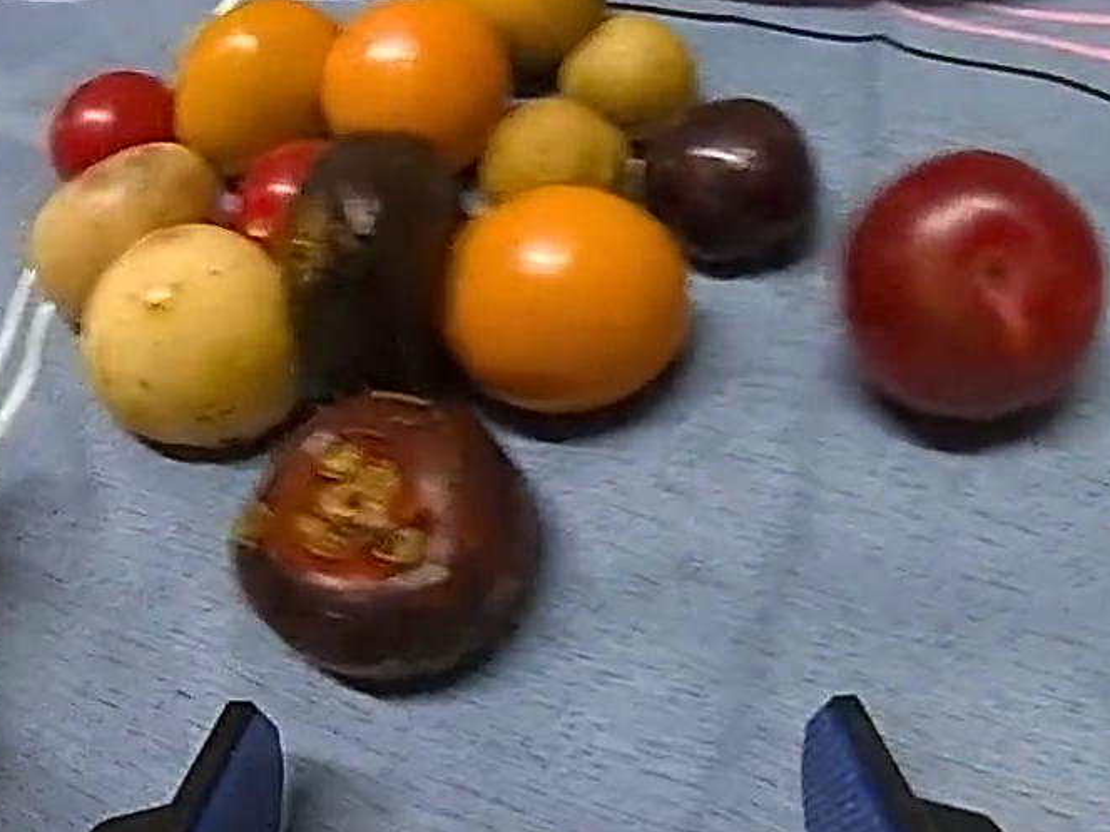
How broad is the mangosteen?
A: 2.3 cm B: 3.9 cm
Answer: B: 3.9 cm
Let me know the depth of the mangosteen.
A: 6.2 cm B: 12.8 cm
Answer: B: 12.8 cm
